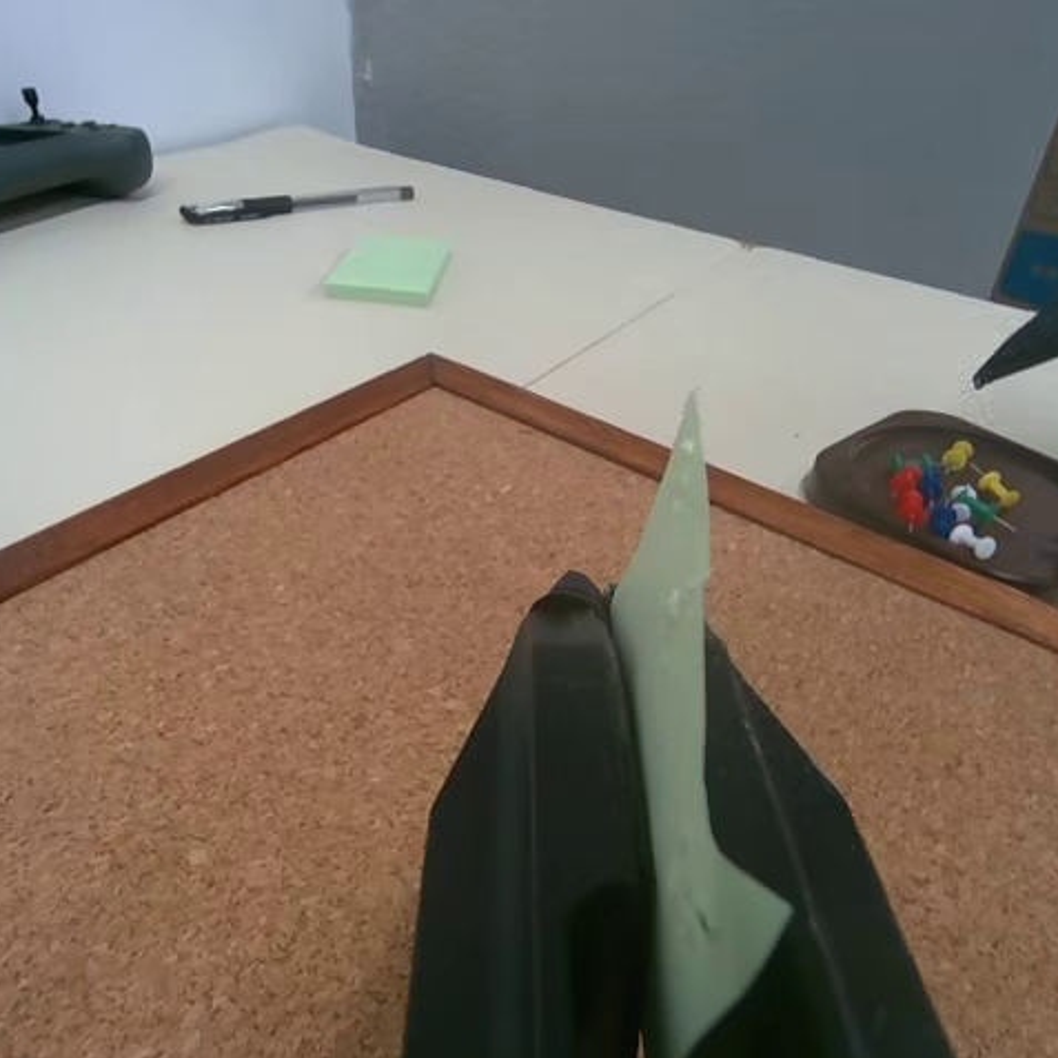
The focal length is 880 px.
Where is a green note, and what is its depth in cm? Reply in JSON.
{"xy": [387, 267], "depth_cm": 45.7}
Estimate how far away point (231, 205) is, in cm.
51.2
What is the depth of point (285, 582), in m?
0.233
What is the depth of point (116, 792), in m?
0.176
